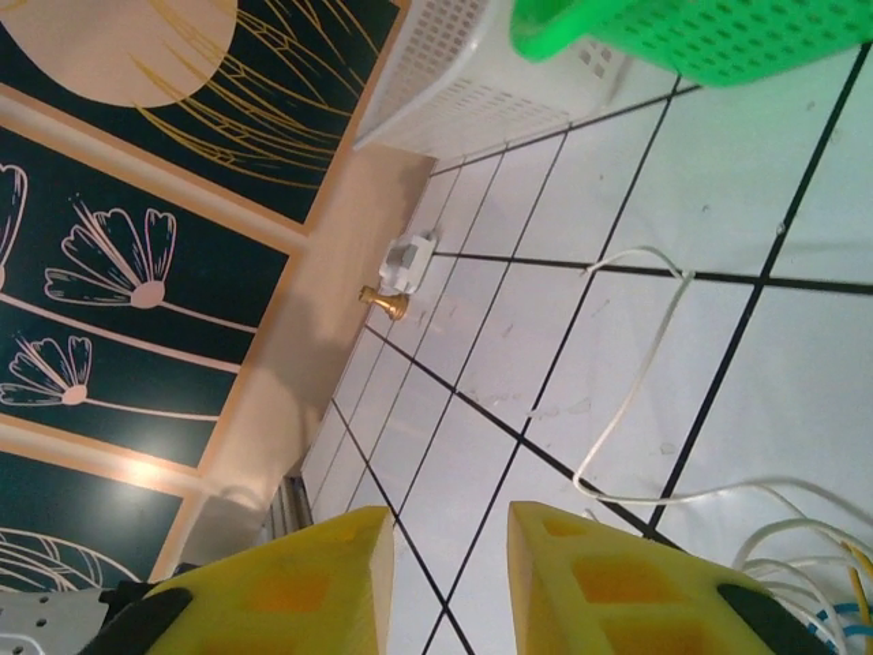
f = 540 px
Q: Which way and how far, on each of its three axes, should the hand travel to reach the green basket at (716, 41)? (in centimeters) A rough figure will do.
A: 10 cm right, 8 cm up and 16 cm forward.
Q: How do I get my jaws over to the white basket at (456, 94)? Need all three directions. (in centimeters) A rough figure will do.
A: 1 cm right, 6 cm up and 29 cm forward.
